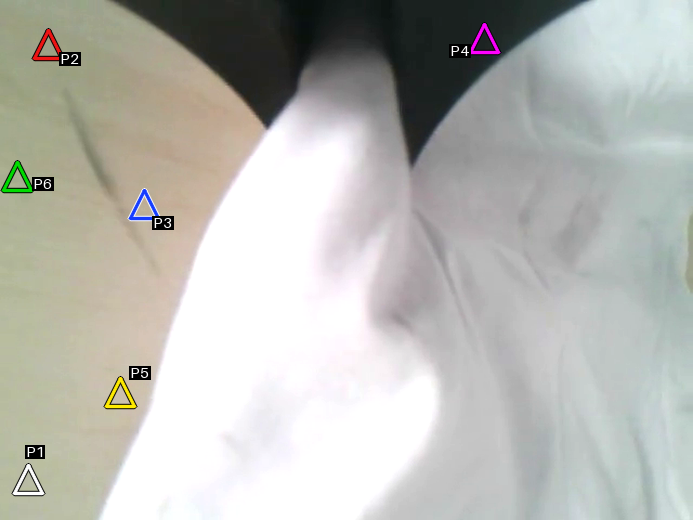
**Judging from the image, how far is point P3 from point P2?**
0.042 m

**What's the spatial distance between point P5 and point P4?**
0.114 m

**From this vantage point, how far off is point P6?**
0.123 m

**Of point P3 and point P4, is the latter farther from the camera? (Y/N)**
N

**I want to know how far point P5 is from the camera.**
0.133 m

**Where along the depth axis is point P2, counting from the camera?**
0.128 m

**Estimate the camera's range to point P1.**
0.121 m

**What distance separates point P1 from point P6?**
0.069 m

